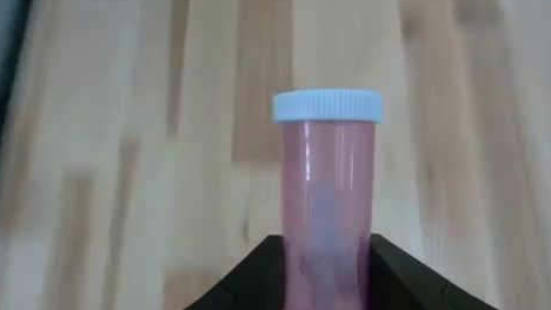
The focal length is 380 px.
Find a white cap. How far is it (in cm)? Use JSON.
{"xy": [327, 106], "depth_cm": 8.5}
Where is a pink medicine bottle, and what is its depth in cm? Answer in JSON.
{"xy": [326, 219], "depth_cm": 8.9}
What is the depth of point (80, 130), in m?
0.304
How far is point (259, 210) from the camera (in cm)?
27.3
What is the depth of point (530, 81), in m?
0.284
